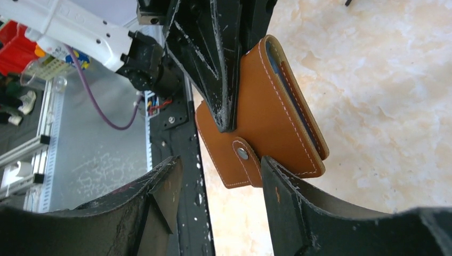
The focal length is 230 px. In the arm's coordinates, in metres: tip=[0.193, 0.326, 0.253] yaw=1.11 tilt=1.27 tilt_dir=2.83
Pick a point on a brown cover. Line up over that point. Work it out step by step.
Brown cover: pixel (270, 134)
Spot straight below the gripper: (235, 169)
Offset right in the image ~ 0.035 m
Offset up in the image ~ 0.010 m
Image right, in the arm's axes = (cos(yaw), sin(yaw)) = (cos(1.11), sin(1.11)) = (0.445, 0.896)
Image up, in the arm's axes = (-sin(yaw), cos(yaw)) = (-0.896, 0.445)
Move = offset right * image right + offset up * image up = 0.035 * (0.445, 0.896) + 0.010 * (-0.896, 0.445) = (0.007, 0.036) m
Goal = tip + move = (0.193, 0.326) + (0.007, 0.036) = (0.200, 0.362) m
Distance to move = sqrt(0.007**2 + 0.036**2) = 0.037 m
Lined up already (within 0.02 m)? 0.037 >= 0.02, so no
